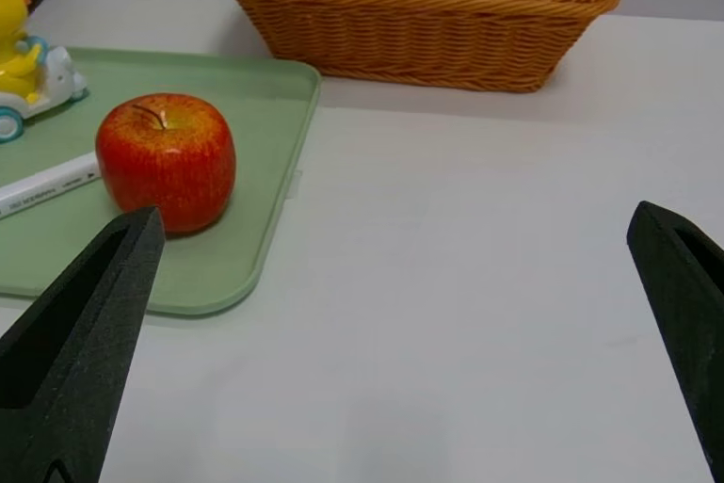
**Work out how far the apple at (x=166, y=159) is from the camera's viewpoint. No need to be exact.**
32cm

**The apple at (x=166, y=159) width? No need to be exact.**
7cm

